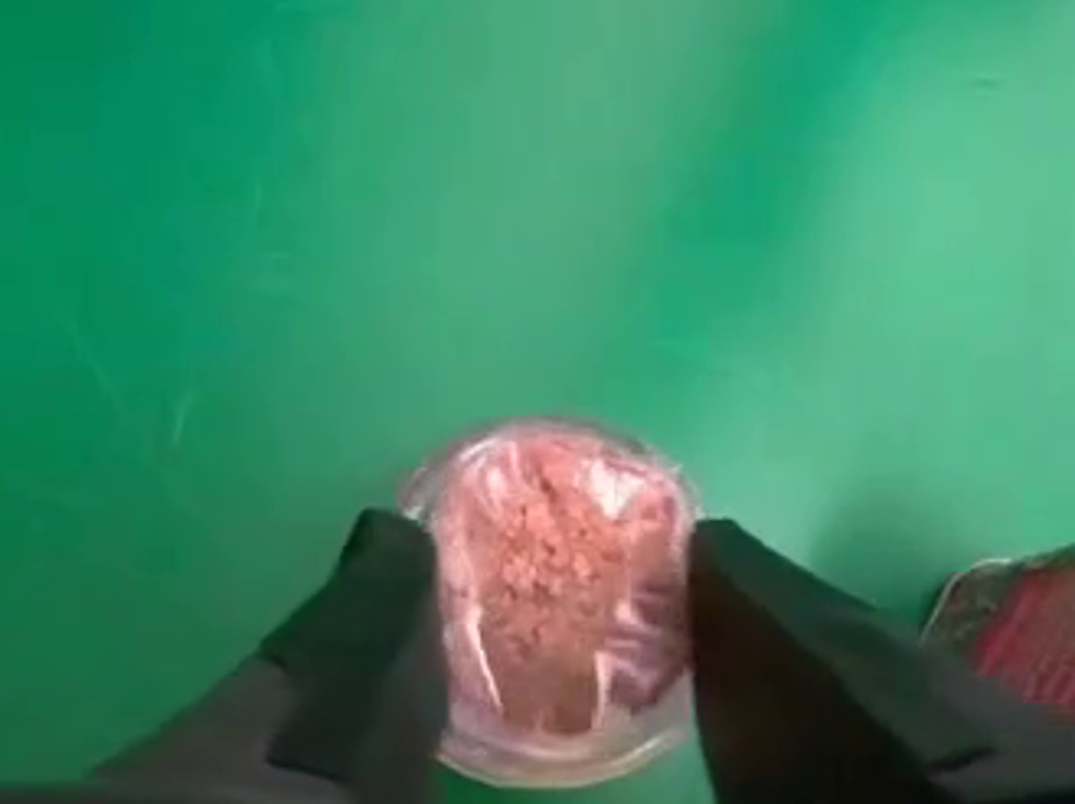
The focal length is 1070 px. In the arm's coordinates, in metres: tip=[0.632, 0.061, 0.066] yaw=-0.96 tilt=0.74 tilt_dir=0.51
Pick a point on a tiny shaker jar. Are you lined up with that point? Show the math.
Tiny shaker jar: at (547, 599)
Going straight down, the gripper lands at: (569, 563)
Error right in the picture ≈ -0.003 m
Error up in the picture ≈ -0.004 m
Picture right, in the arm's axes = (cos(yaw), sin(yaw)) = (cos(-0.96), sin(-0.96)) = (0.574, -0.819)
Picture up, in the arm's axes = (-sin(yaw), cos(yaw)) = (0.819, 0.574)
Move = error right · picture right + error up · picture up = -0.003 · (0.574, -0.819) + (-0.004) · (0.819, 0.574) = (-0.005, 0.000) m
Target = tip + move = (0.632, 0.061) + (-0.005, 0.000) = (0.627, 0.061) m
Length of the move = √((-0.005)² + 0.000²) = 0.005 m
Lined up (within 0.02 m)? 0.005 < 0.02, so yes
